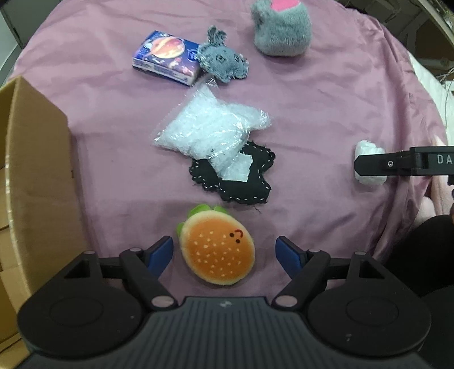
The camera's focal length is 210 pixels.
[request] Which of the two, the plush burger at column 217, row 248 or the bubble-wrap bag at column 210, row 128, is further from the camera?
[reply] the bubble-wrap bag
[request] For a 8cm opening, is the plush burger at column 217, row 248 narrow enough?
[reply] yes
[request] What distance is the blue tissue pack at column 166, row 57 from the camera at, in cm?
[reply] 17.8cm
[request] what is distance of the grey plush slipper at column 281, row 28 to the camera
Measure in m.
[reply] 0.169m
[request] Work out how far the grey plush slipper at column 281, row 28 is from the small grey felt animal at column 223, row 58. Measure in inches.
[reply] 2.9in
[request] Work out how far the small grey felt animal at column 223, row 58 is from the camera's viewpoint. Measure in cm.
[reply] 18.3cm
